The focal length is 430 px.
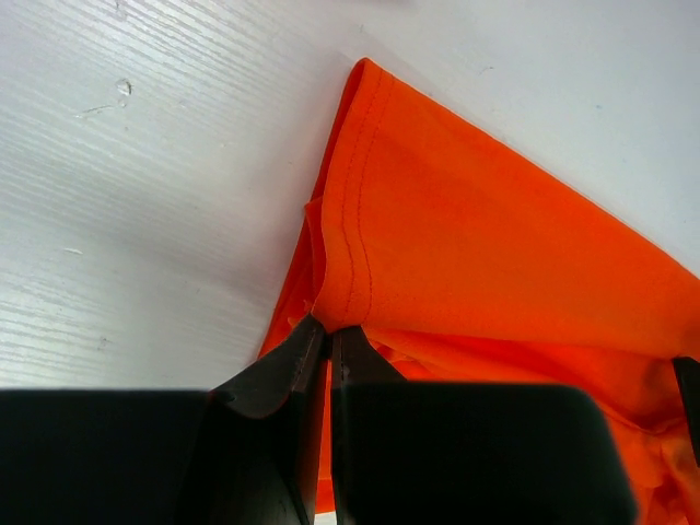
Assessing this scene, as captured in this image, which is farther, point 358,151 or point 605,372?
point 605,372

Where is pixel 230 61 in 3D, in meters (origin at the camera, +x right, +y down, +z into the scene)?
(-0.047, -0.084, 0.173)

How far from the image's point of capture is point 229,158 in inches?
7.19

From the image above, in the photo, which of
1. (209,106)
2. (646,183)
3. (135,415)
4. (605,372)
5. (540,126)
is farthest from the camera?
(605,372)

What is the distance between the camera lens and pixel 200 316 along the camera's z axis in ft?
0.646

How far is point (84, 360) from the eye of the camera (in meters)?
0.182

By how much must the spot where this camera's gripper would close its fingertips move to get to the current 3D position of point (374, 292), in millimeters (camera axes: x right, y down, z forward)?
(18, -7, 40)

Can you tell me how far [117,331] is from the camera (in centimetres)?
18.4

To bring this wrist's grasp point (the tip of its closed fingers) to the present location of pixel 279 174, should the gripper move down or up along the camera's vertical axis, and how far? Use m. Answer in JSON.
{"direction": "up", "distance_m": 0.060}

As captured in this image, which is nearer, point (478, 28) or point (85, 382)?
point (85, 382)

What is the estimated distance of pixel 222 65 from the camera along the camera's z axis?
172mm

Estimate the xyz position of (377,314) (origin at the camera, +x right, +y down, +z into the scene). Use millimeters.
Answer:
(14, 20, 193)

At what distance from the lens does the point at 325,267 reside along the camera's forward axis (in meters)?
0.174

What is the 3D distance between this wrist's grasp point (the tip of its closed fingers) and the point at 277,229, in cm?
6.7

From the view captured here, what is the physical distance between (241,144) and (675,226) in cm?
32.5

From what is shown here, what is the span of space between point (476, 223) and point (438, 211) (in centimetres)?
2.7

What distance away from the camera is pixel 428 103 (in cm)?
20.5

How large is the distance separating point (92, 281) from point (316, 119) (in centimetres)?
11.8

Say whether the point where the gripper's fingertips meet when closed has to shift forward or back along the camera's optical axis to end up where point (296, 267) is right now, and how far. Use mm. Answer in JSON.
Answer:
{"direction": "forward", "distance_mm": 53}

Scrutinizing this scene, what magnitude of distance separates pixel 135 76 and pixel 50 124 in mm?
35

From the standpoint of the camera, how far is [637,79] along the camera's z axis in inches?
10.32

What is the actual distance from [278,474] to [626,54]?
303 mm

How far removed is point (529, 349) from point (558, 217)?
84 millimetres

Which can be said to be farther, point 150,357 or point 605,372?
point 605,372

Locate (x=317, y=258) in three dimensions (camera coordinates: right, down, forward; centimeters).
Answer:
(-1.2, -0.4, 17.9)

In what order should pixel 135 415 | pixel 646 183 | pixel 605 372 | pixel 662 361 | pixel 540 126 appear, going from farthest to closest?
pixel 662 361 > pixel 605 372 > pixel 646 183 > pixel 540 126 > pixel 135 415

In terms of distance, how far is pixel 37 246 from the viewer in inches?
6.46
